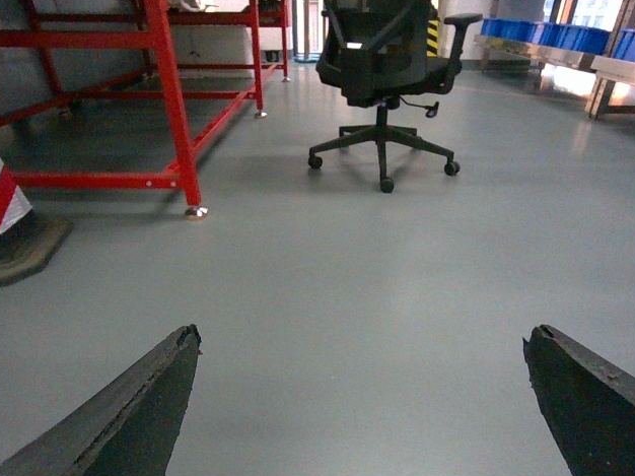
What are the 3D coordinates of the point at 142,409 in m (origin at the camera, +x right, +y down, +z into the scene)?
(-0.033, 0.033, 0.077)

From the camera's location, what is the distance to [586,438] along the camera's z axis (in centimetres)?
7.8

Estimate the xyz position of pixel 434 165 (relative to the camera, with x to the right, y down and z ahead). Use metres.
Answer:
(0.534, -0.328, 1.843)

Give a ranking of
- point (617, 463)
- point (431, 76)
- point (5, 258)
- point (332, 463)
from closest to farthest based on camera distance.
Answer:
point (617, 463) → point (332, 463) → point (5, 258) → point (431, 76)

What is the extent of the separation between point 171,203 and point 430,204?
0.95 m

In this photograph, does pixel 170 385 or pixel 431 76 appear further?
pixel 431 76

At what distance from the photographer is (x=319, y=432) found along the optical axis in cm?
70.6

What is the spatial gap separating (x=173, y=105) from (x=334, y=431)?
1.00 metres

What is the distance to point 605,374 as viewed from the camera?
7.6cm

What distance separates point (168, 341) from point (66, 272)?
1228mm

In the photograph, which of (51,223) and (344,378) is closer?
(344,378)

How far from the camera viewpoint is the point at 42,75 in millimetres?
2411

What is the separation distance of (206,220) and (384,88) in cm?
80.6

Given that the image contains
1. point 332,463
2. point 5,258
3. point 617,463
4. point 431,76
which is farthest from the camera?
point 431,76

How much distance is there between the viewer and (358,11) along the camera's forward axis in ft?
4.85

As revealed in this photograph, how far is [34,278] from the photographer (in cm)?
110.1

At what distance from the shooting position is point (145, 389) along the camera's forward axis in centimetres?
7.8

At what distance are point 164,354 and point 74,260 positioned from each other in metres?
1.28

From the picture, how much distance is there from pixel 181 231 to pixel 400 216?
28.99 inches

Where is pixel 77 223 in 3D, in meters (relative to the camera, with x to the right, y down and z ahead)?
(-0.806, -0.047, 1.368)

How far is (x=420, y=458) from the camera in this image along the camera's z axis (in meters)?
0.67

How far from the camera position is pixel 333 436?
70.0 cm

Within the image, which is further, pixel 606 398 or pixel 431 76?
pixel 431 76
